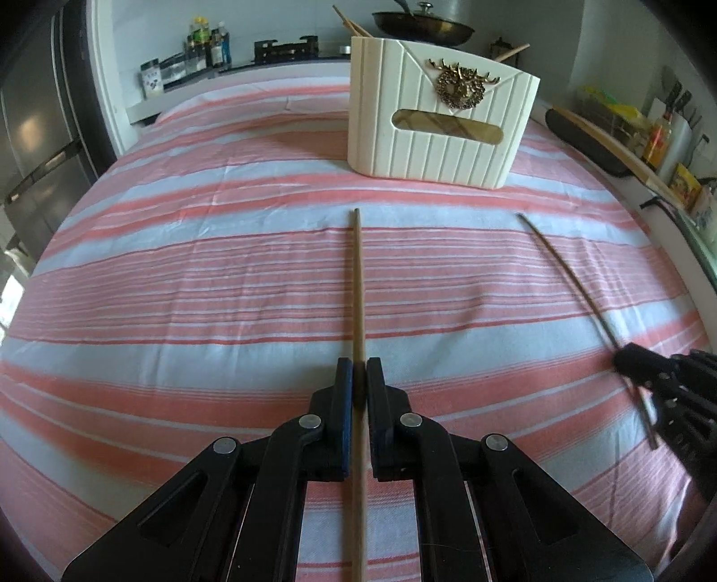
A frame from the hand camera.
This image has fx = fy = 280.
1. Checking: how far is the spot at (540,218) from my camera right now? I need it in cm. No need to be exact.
~21 cm
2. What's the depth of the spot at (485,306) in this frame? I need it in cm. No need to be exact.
~15 cm
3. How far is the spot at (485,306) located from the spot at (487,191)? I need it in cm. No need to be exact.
~14 cm
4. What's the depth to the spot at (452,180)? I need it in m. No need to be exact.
~0.23 m
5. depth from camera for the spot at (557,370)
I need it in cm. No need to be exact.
~13 cm
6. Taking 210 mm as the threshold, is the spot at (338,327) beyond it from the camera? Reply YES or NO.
NO
